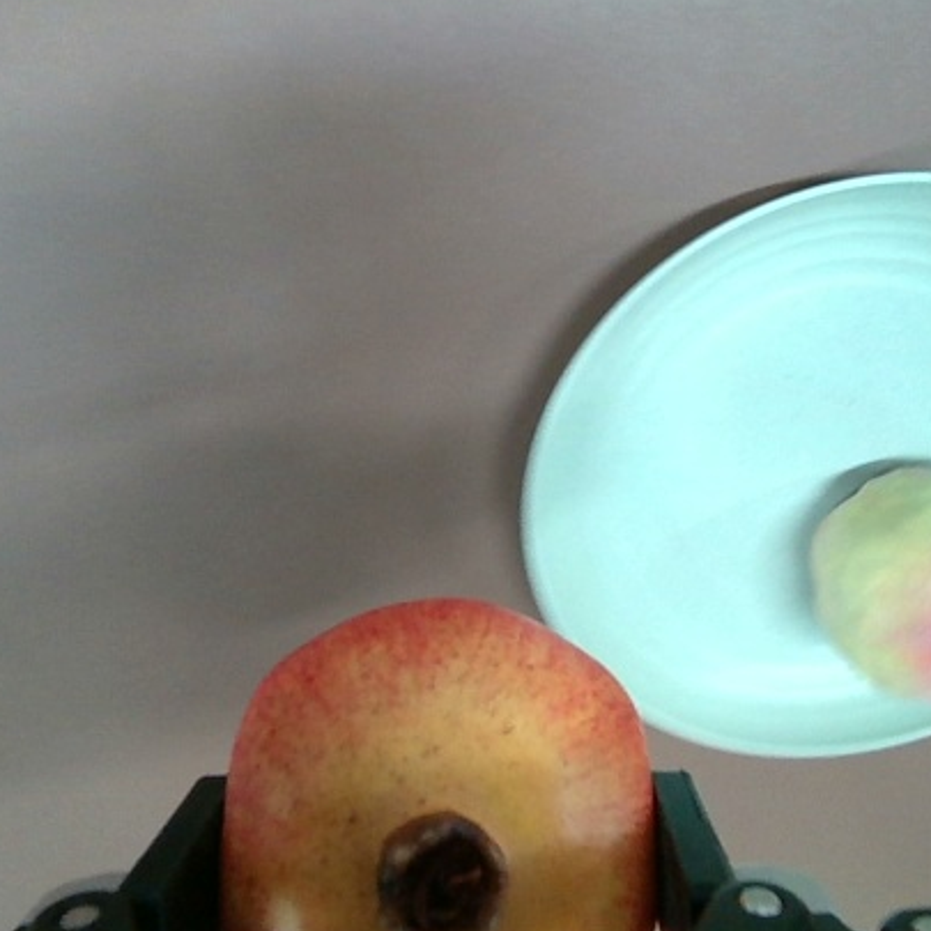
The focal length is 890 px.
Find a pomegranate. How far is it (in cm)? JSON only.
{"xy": [440, 817], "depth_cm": 11.7}
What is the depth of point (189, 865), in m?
0.126
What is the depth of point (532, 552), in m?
0.326
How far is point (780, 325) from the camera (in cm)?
29.8
